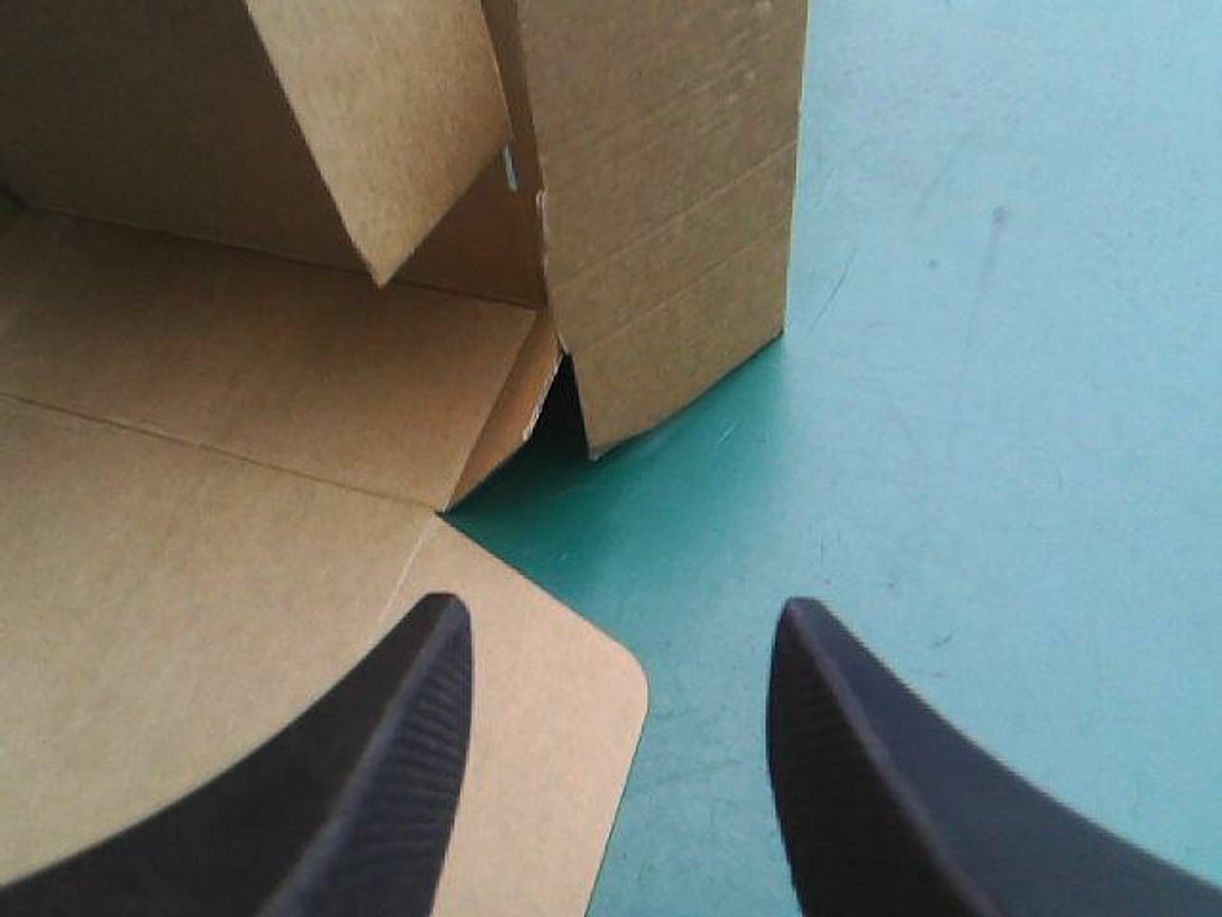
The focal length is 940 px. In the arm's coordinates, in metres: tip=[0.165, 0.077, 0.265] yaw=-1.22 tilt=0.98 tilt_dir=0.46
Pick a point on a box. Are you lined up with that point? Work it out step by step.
Box: at (243, 425)
Spot straight below the gripper: (706, 894)
Offset right in the picture: about -0.176 m
Offset up in the picture: about 0.167 m
Picture right, in the arm's axes = (cos(yaw), sin(yaw)) = (cos(-1.22), sin(-1.22)) = (0.344, -0.939)
Picture up, in the arm's axes = (-sin(yaw), cos(yaw)) = (0.939, 0.344)
Move = offset right * picture right + offset up * picture up = -0.176 * (0.344, -0.939) + 0.167 * (0.939, 0.344) = (0.096, 0.223) m
New position = tip + move = (0.165, 0.077) + (0.096, 0.223) = (0.261, 0.300) m
Length of the move = sqrt(0.096^2 + 0.223^2) = 0.243 m
Lined up (within 0.02 m)? 0.243 >= 0.02, so no
